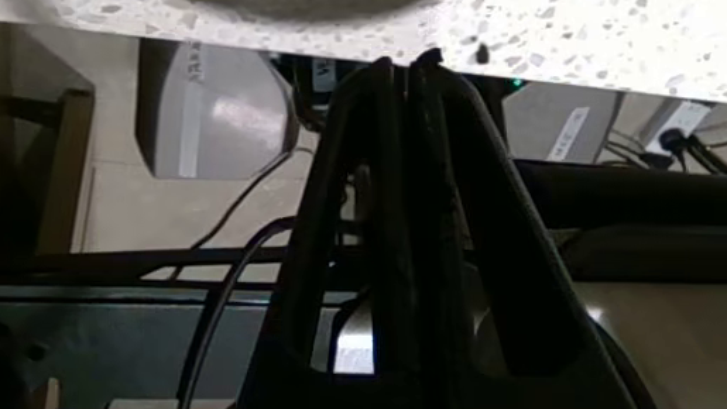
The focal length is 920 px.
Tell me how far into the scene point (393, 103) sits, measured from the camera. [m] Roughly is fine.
Around 0.12m.

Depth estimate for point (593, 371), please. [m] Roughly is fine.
It's 0.09m away.

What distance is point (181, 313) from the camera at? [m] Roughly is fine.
About 0.32m from the camera.

